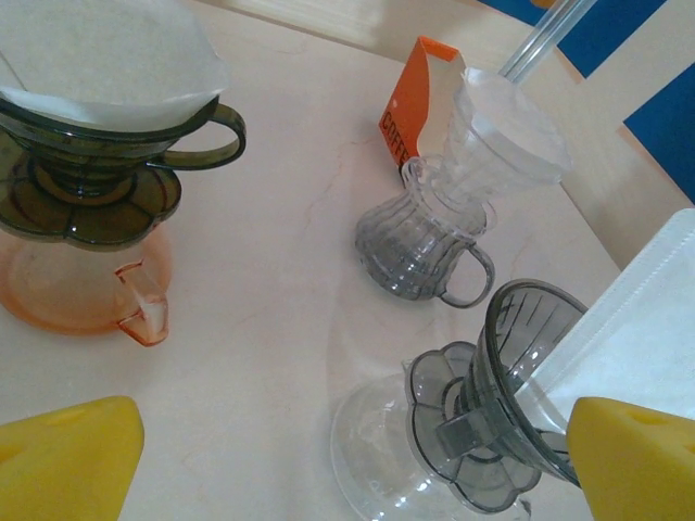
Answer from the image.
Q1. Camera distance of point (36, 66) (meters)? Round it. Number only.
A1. 0.17

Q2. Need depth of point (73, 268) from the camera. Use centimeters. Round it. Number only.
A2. 28

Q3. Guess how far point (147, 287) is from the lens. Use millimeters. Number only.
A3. 232

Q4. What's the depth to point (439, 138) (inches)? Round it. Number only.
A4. 19

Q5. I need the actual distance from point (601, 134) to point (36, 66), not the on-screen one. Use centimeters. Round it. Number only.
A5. 84

